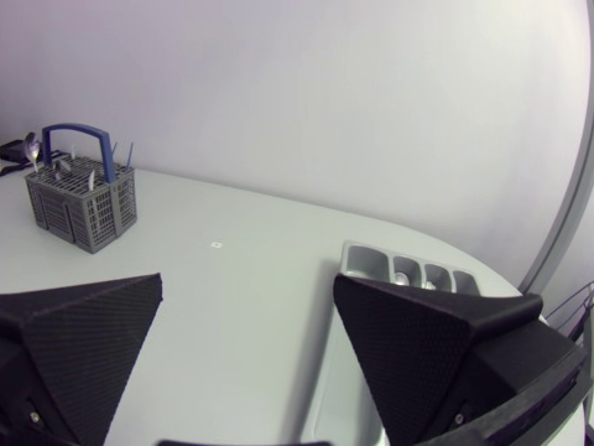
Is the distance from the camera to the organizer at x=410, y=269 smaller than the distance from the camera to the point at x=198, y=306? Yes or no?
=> No.
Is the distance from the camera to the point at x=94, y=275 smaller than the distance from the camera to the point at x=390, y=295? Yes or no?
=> No.
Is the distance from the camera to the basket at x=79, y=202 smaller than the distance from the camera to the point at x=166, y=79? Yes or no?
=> Yes.
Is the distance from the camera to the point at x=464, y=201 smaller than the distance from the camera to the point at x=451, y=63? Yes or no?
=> No.
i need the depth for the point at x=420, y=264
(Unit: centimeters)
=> 47.3 cm.
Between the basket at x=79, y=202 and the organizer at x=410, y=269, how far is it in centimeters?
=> 58.3 cm.
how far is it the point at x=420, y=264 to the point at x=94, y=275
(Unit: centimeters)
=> 56.0 cm.
